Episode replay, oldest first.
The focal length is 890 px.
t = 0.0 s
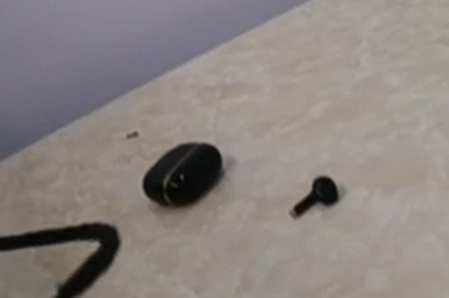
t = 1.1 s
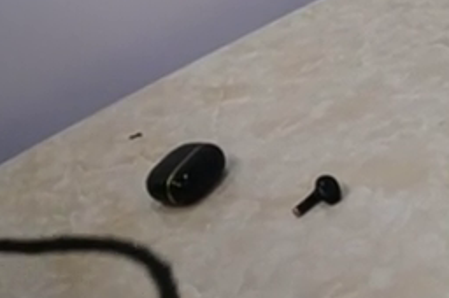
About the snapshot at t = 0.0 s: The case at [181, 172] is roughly 5.4 centimetres across.
